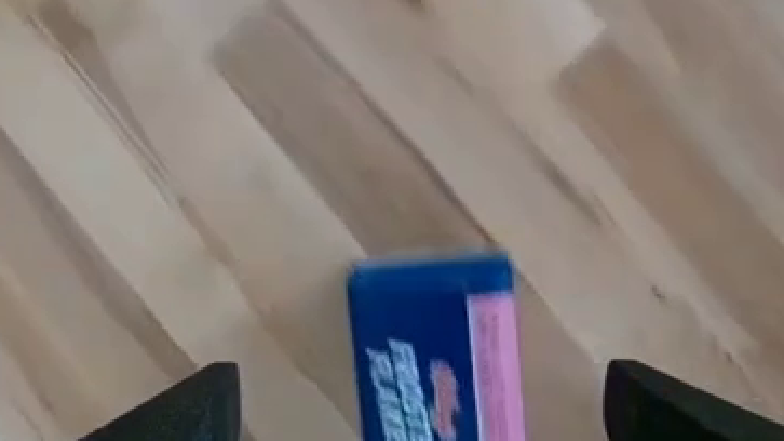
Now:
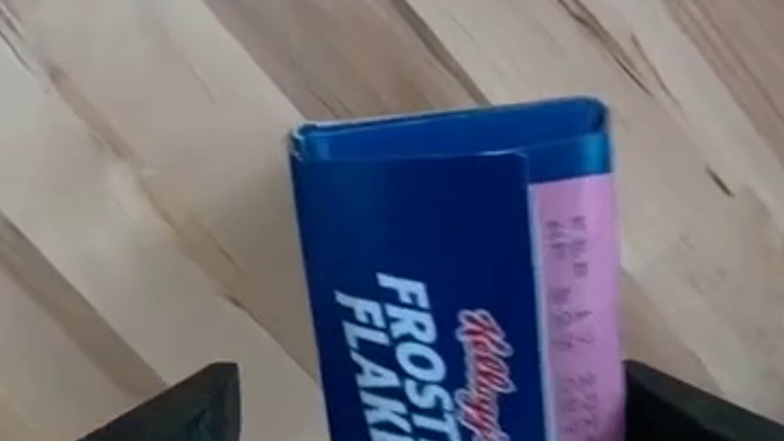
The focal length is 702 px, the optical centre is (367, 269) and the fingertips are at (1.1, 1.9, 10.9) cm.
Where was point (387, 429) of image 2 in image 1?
[392, 425]
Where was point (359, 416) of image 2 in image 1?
[377, 417]
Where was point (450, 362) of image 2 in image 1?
[426, 390]
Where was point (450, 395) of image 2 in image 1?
[426, 409]
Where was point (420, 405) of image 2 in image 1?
[409, 413]
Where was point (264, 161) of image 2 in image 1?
[328, 273]
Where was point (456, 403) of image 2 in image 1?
[429, 413]
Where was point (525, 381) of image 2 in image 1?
[466, 403]
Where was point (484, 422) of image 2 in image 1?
[444, 425]
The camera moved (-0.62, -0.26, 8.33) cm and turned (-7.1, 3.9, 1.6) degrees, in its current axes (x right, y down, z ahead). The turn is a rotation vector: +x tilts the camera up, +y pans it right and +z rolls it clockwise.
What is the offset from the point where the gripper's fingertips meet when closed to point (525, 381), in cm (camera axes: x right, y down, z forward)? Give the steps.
In image 1: (466, 403)
Lens distortion: small
Without the rotation = (466, 403) rotated by (7.1, -3.9, -1.6) degrees = (419, 312)
Shift in x = 419 − 525 = -106 px
Pixels from centre = 419 − 367 = 52 px
Depth = (focal length × move right − pixels from centre × move ahead) / shift = (702 × (-0.62) − 52 × 8.33) / (-106) = (-435.24 − 433.16) / (-106) = -868.4 / (-106) = 8.2 cm
Right of the camera = (x − centre x) × depth / focal length = (525 − 367) × 8.2 / 702 = 1.8 cm
Down from the camera = (y − centre y) × depth / focal length = (381 − 269) × 8.2 / 702 = 1.3 cm
From the fingertips = (right, down, depth) − fingertips = (1.8, 1.3, 8.2) − (1.1, 1.9, 10.9) = (0.7, -0.6, -2.7) cm
Is that point where the fingertips would close? maybe
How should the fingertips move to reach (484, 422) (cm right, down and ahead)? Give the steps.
In image 1: (444, 425)
Lens distortion: small
Without the rotation = (444, 425) rotated by (7.1, -3.9, -1.6) degrees = (398, 334)
Shift in y = 334 − 422 = -88 px
Pixels from centre = 334 − 269 = 65 px
Depth = (focal length × move down − pixels from centre × move ahead) / shift = (702 × (-0.26) − 65 × 8.33) / (-88) = (-182.52 − 541.45) / (-88) = -723.97 / (-88) = 8.2 cm
Right of the camera = (x − centre x) × depth / focal length = (484 − 367) × 8.2 / 702 = 1.4 cm
Down from the camera = (y − centre y) × depth / focal length = (422 − 269) × 8.2 / 702 = 1.8 cm
From the fingertips = (right, down, depth) − fingertips = (1.4, 1.8, 8.2) − (1.1, 1.9, 10.9) = (0.3, -0.1, -2.7) cm
Is that point where the fingertips would close? yes
